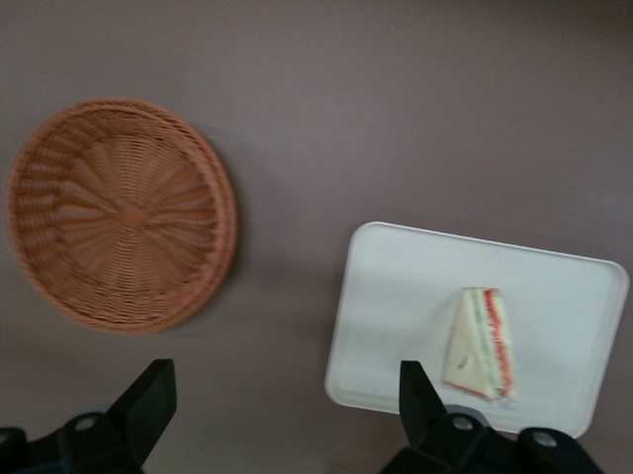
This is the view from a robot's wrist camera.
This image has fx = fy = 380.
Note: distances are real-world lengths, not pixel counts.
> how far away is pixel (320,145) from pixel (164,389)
About 41.5cm.
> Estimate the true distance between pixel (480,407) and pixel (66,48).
They're about 74.7cm apart.
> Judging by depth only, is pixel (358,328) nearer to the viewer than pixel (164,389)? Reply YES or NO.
NO
